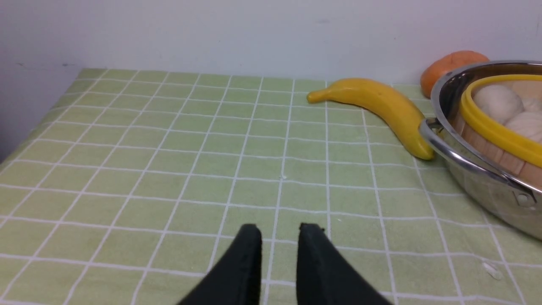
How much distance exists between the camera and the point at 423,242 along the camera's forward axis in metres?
0.316

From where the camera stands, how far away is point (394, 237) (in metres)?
0.320

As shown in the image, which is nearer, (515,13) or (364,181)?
(364,181)

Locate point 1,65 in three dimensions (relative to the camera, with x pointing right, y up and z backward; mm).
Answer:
(-406, 138, -572)

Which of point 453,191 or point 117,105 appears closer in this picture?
point 453,191

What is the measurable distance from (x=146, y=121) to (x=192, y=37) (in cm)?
14.6

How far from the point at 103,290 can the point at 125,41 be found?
1.233ft

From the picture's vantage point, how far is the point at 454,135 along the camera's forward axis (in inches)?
12.33

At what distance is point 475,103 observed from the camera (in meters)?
0.358

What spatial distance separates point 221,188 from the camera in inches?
14.34

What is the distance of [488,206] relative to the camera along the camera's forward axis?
1.075 ft

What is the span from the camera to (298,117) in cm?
46.9

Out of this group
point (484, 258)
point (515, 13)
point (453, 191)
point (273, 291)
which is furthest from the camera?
point (515, 13)

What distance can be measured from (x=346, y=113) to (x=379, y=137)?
60 mm

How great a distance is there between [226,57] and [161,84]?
9.8 cm

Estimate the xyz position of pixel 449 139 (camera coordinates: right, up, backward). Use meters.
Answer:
(0.147, 0.015, -0.319)

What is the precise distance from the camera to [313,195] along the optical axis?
35.9cm
